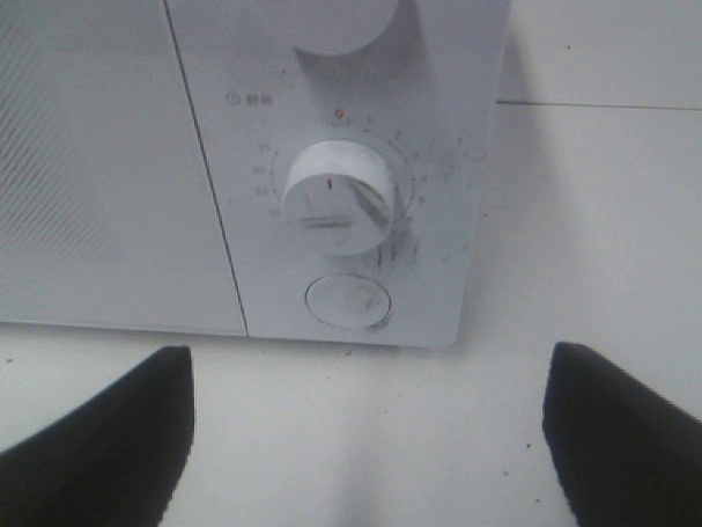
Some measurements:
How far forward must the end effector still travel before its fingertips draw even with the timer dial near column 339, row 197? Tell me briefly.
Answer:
7.2 cm or so.
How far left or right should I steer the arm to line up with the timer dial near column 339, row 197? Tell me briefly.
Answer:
Should be 0.8 cm left.
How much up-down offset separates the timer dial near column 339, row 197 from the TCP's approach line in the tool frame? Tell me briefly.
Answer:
1.9 cm up in the wrist view.
